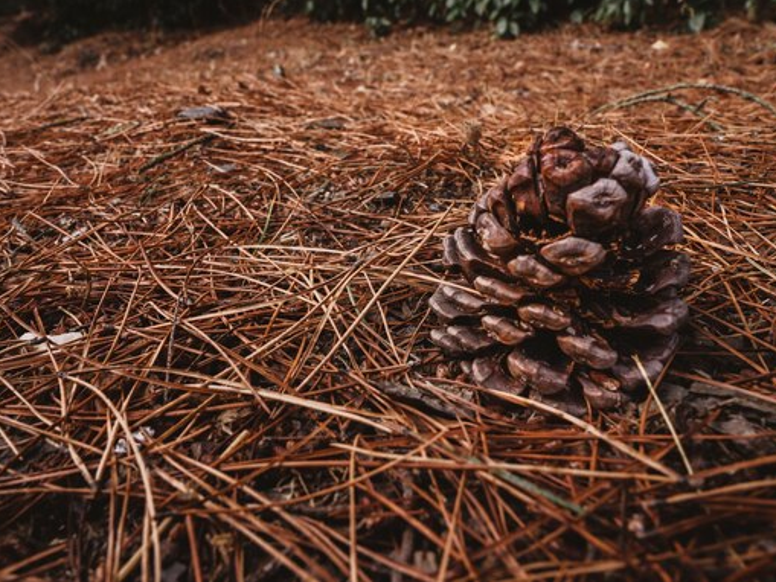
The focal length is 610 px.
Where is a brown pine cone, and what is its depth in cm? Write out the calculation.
Pixel: (566, 278)
Edges: (517, 393), (618, 143)
Apparent size = √((618 - 517)² + (393 - 143)²) = 270 px
Real size ≈ 9.5 cm
Distance from the camera = focal length · real size / apparent size = 610 · 9.5 / 270 = 21.5 cm
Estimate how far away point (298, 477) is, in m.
0.205
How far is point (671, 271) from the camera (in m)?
0.216
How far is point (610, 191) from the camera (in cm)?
19.7
